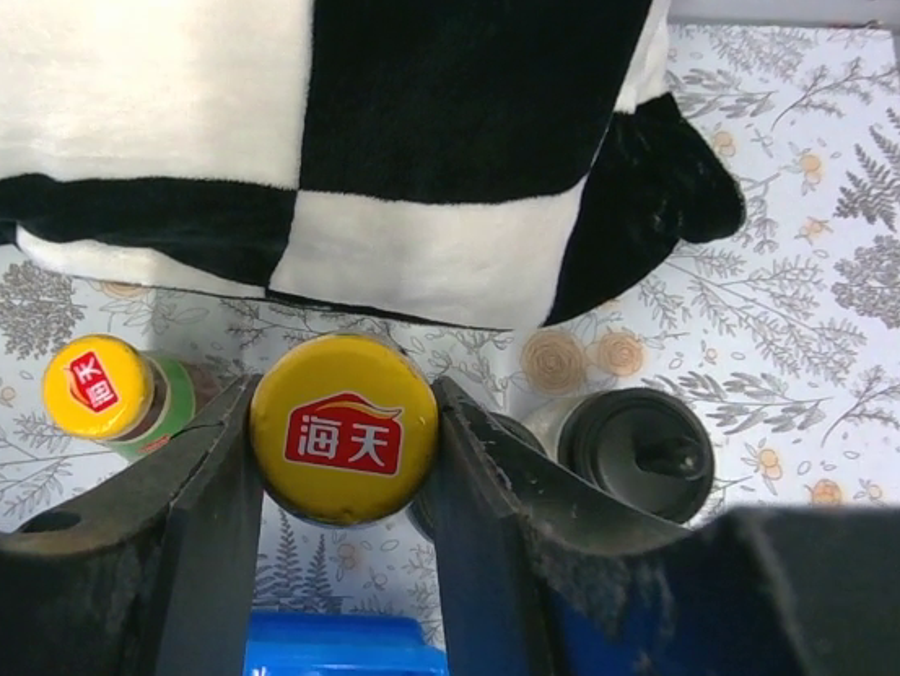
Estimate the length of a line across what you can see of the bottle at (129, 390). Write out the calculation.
Physical size ≈ 3.2 cm
Opposite edges: (109, 445), (143, 352)
Apparent size = √((143 - 109)² + (445 - 352)²) = 99 px
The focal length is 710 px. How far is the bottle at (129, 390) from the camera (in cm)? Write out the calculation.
Distance from the camera = focal length × physical size / apparent size = 710 × 3.2 / 99 = 22.9 cm
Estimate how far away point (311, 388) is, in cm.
11.8
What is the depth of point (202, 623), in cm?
8.1
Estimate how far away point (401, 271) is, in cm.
33.2
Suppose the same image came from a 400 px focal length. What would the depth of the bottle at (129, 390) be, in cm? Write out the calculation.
Distance from the camera = focal length × physical size / apparent size = 400 × 3.2 / 99 = 12.9 cm
